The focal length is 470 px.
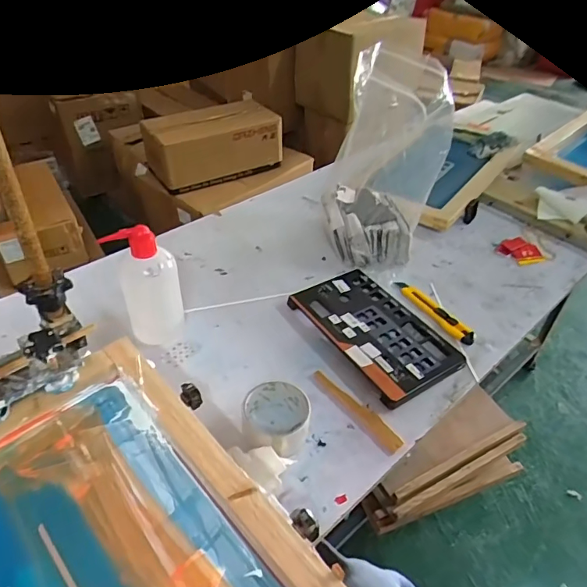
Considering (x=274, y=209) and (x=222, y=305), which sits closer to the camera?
(x=222, y=305)

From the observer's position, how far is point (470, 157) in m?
1.105

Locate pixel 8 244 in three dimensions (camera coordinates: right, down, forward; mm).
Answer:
(-789, -135, 1301)

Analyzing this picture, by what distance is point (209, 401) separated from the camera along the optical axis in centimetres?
64.0

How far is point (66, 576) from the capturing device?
38.4 cm

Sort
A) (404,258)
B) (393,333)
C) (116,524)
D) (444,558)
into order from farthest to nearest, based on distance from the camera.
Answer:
(444,558) → (404,258) → (393,333) → (116,524)

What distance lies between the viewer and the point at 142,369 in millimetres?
507

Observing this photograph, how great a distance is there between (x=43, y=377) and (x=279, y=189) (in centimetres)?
67.3

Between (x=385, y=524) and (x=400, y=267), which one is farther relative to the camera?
(x=385, y=524)

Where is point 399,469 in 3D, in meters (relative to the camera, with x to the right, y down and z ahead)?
(0.249, 0.415, 1.108)

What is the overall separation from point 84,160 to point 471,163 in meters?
1.665

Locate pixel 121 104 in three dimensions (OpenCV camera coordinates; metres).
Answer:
(-0.732, -0.802, 2.000)

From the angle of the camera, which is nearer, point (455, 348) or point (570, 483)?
point (455, 348)

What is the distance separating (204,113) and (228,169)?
8.97 inches

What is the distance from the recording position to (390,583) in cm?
49.4

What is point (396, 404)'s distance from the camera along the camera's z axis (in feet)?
2.074

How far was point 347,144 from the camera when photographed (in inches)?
31.51

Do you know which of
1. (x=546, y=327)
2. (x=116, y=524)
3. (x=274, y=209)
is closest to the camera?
(x=116, y=524)

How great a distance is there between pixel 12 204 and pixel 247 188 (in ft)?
3.665

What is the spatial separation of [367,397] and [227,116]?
1213mm

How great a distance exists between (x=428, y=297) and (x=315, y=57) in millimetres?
1343

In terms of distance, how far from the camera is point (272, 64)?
5.730ft

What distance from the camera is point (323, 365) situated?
0.678 meters
